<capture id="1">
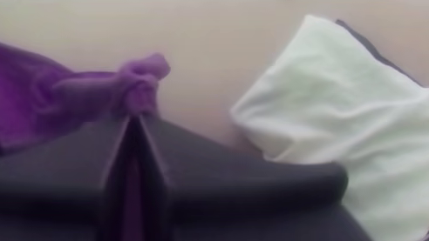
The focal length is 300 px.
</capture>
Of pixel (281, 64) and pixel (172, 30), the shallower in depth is pixel (281, 64).
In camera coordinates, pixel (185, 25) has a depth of 17.7 in.
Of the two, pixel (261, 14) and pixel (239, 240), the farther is pixel (261, 14).
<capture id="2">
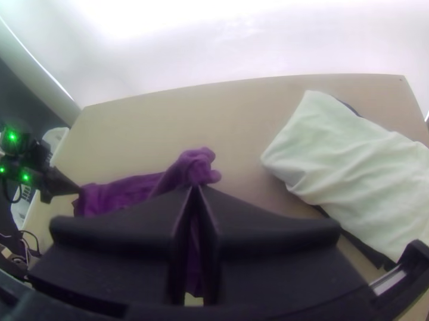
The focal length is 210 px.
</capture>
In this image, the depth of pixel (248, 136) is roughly 15.8 in.
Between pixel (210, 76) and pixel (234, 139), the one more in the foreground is pixel (234, 139).
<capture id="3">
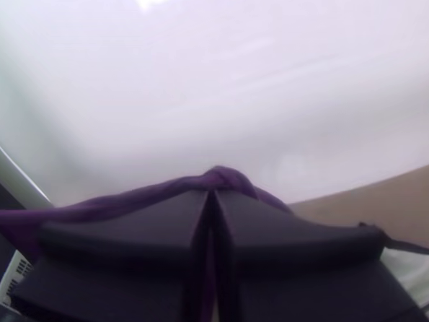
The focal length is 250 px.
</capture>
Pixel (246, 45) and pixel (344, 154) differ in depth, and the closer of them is pixel (246, 45).
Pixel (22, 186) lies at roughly 41.4 in from the camera.
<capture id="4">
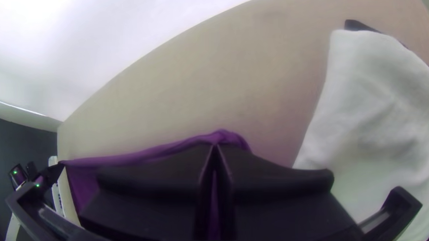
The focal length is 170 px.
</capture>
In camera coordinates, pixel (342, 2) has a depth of 5.0 in.
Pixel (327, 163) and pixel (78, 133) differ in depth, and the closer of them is pixel (327, 163).
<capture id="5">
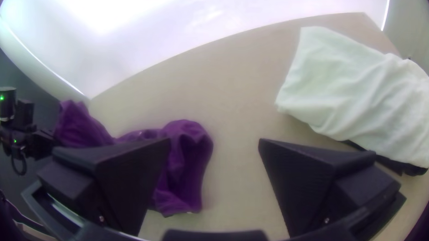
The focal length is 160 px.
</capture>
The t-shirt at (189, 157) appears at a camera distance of 9.7 in.
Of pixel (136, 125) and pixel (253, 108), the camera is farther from pixel (136, 125).
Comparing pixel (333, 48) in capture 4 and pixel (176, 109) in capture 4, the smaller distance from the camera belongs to pixel (333, 48) in capture 4.
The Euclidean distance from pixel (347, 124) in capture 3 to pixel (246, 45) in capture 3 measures 11.3 in.
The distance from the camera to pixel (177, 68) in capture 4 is 8.7 in.
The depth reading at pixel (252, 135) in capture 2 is 15.7 in.
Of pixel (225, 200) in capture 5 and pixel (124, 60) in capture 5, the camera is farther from pixel (124, 60) in capture 5.
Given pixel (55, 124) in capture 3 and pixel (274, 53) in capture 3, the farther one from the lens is pixel (55, 124) in capture 3.
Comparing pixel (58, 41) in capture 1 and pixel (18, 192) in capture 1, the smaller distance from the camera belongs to pixel (18, 192) in capture 1.
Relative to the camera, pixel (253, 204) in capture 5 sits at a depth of 8.1 in.
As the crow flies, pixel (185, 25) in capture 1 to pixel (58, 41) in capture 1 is 10.1 in.
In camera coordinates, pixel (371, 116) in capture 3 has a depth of 18.6 in.
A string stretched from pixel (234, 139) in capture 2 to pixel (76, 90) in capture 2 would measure 41.0 in.
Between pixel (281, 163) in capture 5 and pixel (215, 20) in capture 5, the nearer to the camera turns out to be pixel (281, 163) in capture 5.
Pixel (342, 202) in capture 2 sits 9.1 in from the camera.
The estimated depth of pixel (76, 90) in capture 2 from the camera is 36.8 in.
